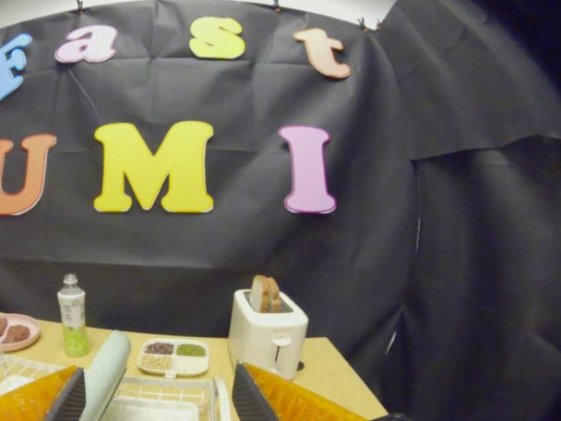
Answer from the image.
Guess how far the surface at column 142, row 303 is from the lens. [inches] 29.6 in
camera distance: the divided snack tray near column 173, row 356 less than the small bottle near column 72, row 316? no
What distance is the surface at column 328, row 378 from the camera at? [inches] 21.8 in
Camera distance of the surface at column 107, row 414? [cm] 28.5 cm
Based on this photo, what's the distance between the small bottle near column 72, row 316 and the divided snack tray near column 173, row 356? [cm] 25.1 cm
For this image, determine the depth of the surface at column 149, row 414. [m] 0.321 m
